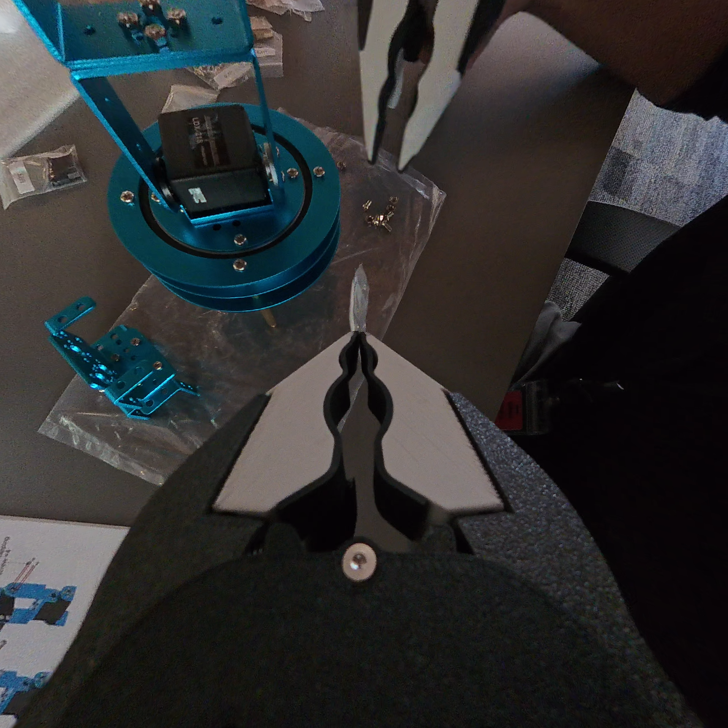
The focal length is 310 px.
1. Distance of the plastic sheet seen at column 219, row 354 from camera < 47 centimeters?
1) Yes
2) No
1
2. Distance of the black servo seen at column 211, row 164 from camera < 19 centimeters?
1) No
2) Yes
2
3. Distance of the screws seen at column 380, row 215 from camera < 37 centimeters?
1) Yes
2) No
1
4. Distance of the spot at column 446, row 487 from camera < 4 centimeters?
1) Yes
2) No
2
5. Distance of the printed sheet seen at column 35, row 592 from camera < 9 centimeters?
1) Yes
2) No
2
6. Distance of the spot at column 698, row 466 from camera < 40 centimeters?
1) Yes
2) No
1
